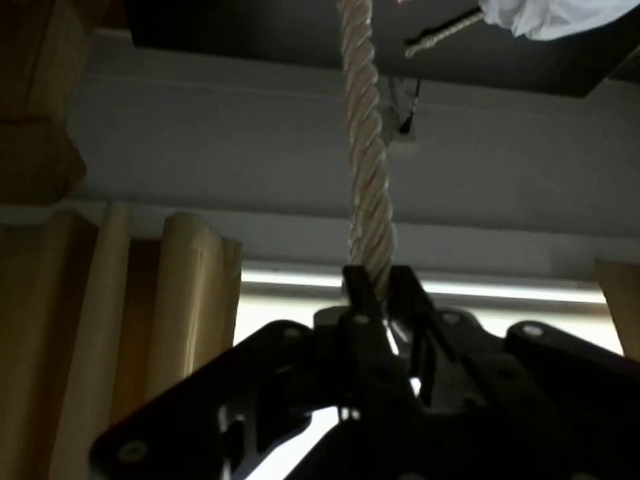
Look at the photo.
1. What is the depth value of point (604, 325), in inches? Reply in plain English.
From where the picture was taken, point (604, 325) is about 46.6 inches away.
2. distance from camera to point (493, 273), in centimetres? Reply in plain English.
Point (493, 273) has a depth from the camera of 118.9 centimetres.
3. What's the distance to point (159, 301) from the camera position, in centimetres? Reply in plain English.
The camera is separated from point (159, 301) by 93.7 centimetres.
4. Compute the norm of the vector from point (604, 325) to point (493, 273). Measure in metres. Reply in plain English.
A string stretched from point (604, 325) to point (493, 273) would measure 0.276 metres.
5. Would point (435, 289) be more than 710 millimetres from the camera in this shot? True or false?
true
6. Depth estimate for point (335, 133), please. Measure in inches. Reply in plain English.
Looking through the camera, point (335, 133) is about 54.5 inches away.
